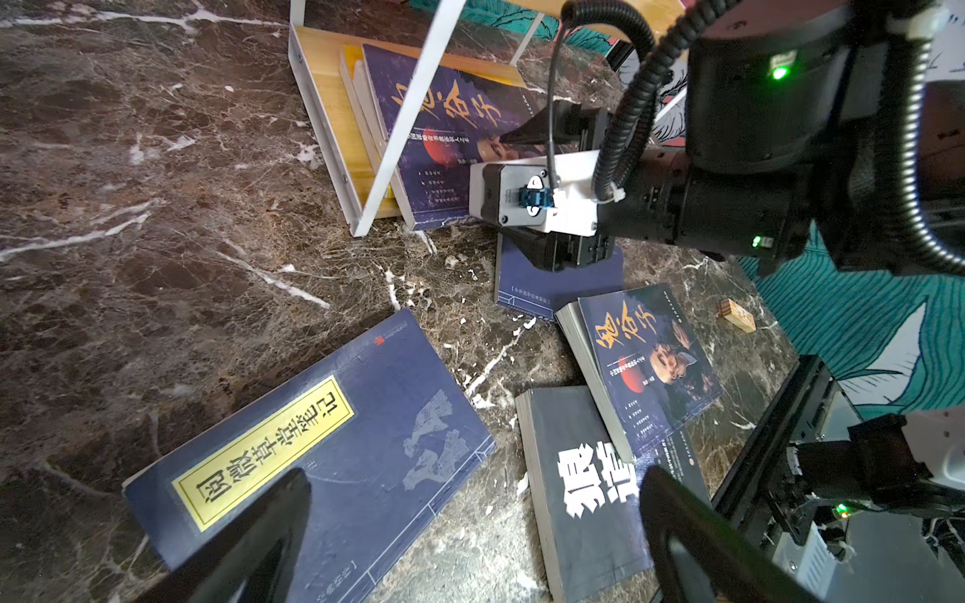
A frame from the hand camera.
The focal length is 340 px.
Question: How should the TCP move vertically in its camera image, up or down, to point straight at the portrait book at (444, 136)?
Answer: up

